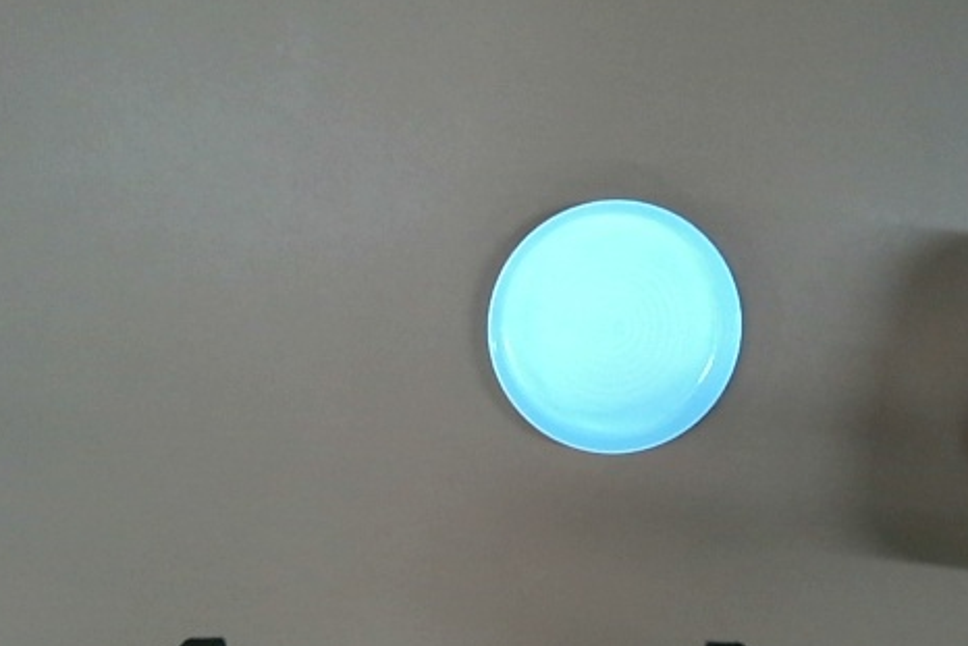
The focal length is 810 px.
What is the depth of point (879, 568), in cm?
63.2
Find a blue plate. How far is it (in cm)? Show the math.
Location: (613, 325)
Edges: (487, 327), (742, 327)
Apparent size = 742 − 487 = 255 px
Real size ≈ 18.7 cm
Depth = focal length × real size / apparent size = 810 × 18.7 / 255 = 59.4 cm
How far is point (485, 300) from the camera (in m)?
0.602
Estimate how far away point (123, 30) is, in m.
0.571
